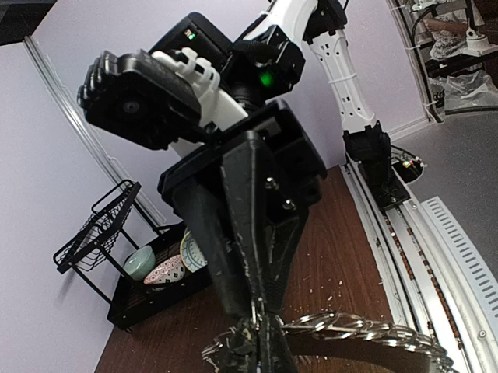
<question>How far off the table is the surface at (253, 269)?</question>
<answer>Relative to the table, the height of the surface at (253, 269) is 11.3 in.</answer>
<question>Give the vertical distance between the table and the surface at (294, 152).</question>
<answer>Measured up from the table, the surface at (294, 152) is at 11.7 in.</answer>
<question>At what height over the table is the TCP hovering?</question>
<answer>The fingertips are 10.9 in off the table.</answer>
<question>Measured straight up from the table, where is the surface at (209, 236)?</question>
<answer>Measured up from the table, the surface at (209, 236) is at 11.7 in.</answer>
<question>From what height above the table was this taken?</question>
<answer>The camera is 14.1 in above the table.</answer>
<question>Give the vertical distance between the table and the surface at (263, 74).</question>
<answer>The surface at (263, 74) is 13.3 in above the table.</answer>
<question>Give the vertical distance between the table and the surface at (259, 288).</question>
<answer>Measured up from the table, the surface at (259, 288) is at 11.1 in.</answer>
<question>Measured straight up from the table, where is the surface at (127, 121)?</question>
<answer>Measured up from the table, the surface at (127, 121) is at 14.3 in.</answer>
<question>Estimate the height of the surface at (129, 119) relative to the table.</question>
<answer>Measured up from the table, the surface at (129, 119) is at 14.3 in.</answer>
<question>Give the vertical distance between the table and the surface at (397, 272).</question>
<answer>Relative to the table, the height of the surface at (397, 272) is 0.0 in.</answer>
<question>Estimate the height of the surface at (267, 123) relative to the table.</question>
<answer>The surface at (267, 123) is 12.7 in above the table.</answer>
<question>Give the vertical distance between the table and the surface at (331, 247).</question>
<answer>The surface at (331, 247) is 0.0 in above the table.</answer>
